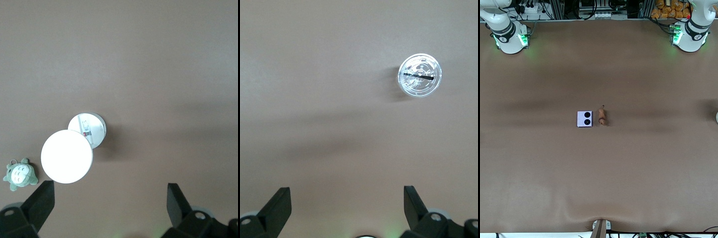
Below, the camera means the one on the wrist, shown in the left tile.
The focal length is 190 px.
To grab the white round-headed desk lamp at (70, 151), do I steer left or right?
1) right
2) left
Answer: 2)
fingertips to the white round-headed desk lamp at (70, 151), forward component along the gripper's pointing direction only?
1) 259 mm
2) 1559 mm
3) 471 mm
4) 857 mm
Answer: 1)
